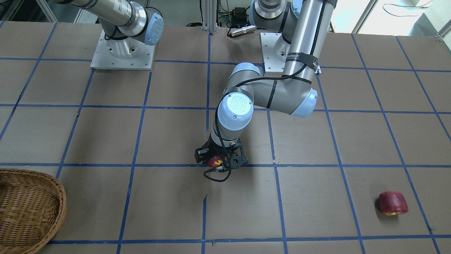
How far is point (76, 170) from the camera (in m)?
0.824
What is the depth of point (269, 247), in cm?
73.4
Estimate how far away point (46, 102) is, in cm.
94.7
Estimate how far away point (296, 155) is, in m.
0.892
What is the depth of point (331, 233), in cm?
76.1
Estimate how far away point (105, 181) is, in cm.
80.7
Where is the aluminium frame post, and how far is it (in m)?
(209, 6), 1.087 m
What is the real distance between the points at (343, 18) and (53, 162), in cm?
283.9
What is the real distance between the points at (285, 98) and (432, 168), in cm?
70.3
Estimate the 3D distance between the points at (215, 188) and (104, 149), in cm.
41.6
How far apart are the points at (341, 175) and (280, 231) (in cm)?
30.1
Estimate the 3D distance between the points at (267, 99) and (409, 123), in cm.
74.1
